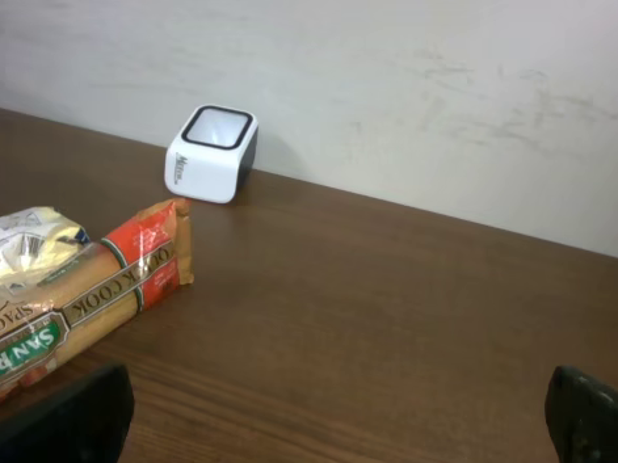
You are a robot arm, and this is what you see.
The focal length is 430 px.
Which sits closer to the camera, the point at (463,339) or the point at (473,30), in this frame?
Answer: the point at (463,339)
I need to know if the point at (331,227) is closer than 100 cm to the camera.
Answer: yes
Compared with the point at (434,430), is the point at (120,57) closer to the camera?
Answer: no
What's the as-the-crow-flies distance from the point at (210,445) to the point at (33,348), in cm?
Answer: 12.3 cm
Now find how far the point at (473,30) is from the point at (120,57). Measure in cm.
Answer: 49.7 cm
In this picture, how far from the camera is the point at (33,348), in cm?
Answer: 26.8 cm
